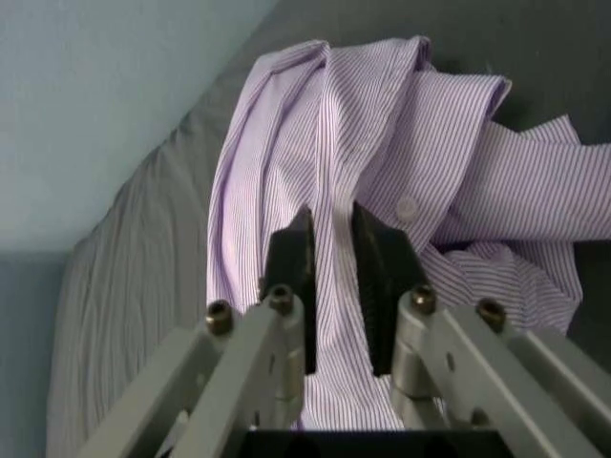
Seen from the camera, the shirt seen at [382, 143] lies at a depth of one hundred sixty-three millimetres.
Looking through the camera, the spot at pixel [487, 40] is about two hundred forty-four millimetres away.
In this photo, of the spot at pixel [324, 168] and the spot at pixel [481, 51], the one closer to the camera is the spot at pixel [324, 168].
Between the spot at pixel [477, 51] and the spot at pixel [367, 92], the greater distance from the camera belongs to the spot at pixel [477, 51].
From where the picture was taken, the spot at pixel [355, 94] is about one hundred seventy-seven millimetres away.
